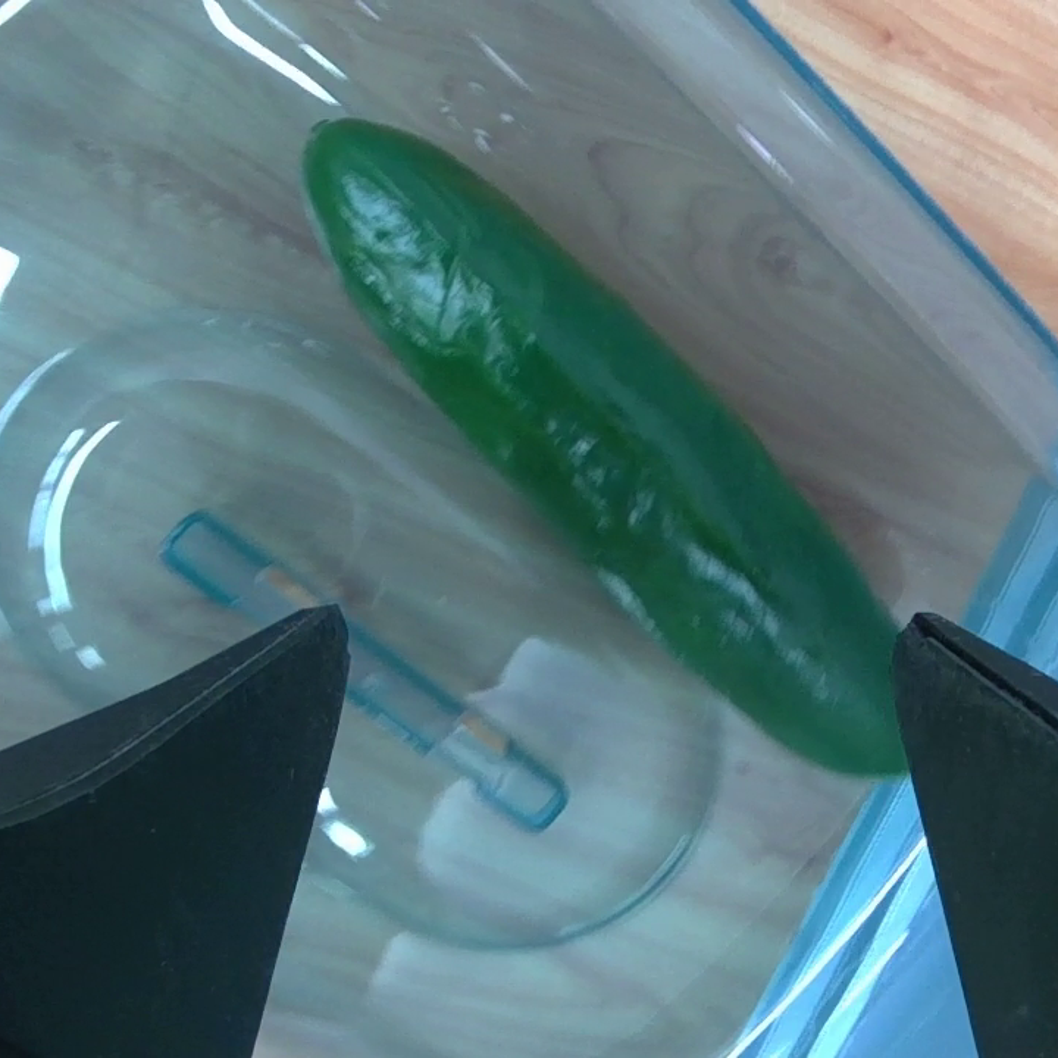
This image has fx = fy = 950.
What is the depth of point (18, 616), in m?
0.202
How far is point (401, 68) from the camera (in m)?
0.195
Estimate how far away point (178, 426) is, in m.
0.201
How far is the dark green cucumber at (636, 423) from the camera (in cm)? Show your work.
Physical size ≈ 3.9 cm
Edge pixels: (541, 512), (692, 372)
Size in pixels = √((692 − 541)² + (512 − 372)²) = 206 px
Distance = focal length × physical size ÷ size in pixels = 950 × 3.9 ÷ 206 = 18.0 cm
